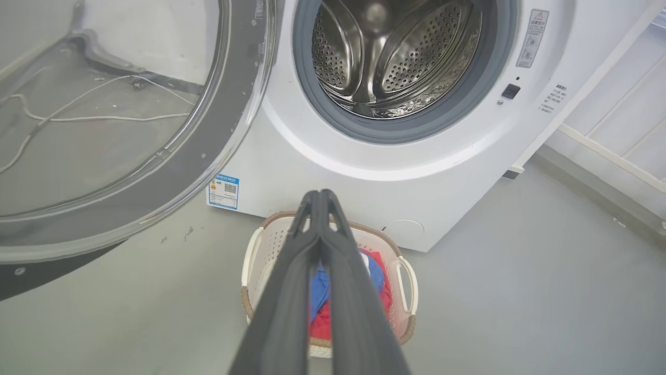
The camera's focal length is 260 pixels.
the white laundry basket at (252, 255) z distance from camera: 17.5 inches
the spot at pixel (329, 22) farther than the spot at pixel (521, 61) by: 11.8 inches
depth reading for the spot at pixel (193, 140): 12.0 inches
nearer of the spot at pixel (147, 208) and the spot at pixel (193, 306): the spot at pixel (147, 208)
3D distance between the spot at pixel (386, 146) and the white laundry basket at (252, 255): 12.8 inches
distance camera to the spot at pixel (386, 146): 20.0 inches
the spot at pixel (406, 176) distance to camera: 21.2 inches
